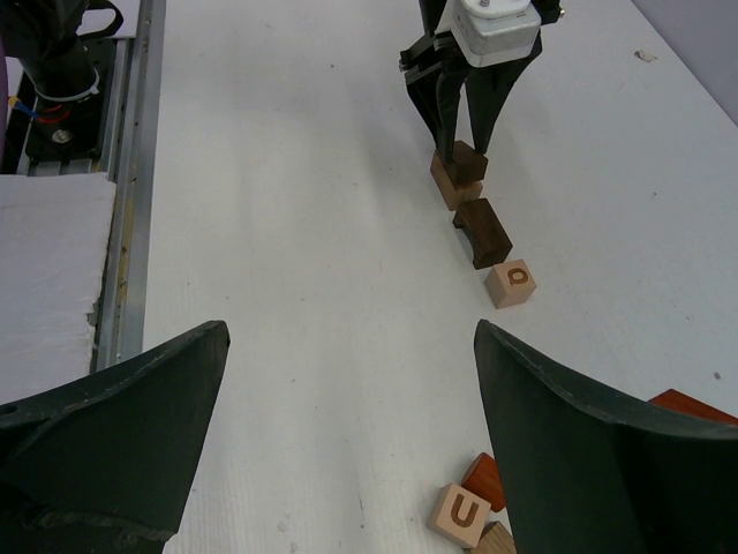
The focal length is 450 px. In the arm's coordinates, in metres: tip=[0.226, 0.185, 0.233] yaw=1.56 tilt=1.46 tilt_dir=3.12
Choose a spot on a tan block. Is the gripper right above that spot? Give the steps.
Tan block: pixel (459, 514)
Going straight down, the gripper lands at: (332, 464)
Offset right in the image ≈ 0.084 m
Offset up in the image ≈ -0.035 m
Image right, in the arm's axes = (cos(yaw), sin(yaw)) = (cos(1.56), sin(1.56)) = (0.011, 1.000)
Image up, in the arm's axes = (-sin(yaw), cos(yaw)) = (-1.000, 0.011)
Move = offset right × image right + offset up × image up = 0.084 × (0.011, 1.000) + (-0.035) × (-1.000, 0.011) = (0.036, 0.084) m
Goal = tip + move = (0.226, 0.185) + (0.036, 0.084) = (0.262, 0.269) m
Length of the move = √(0.036² + 0.084²) = 0.091 m
Lined up (within 0.02 m)? 0.091 ≥ 0.02, so no
